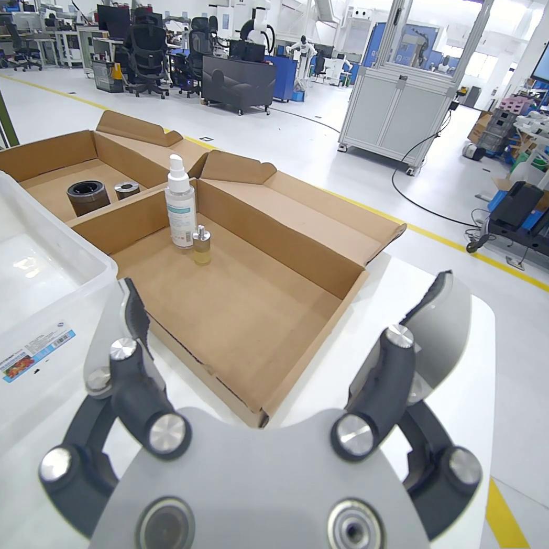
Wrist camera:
Q: More than 2 centimeters wide: is that true of the bottle at pixel 179,194?
A: yes
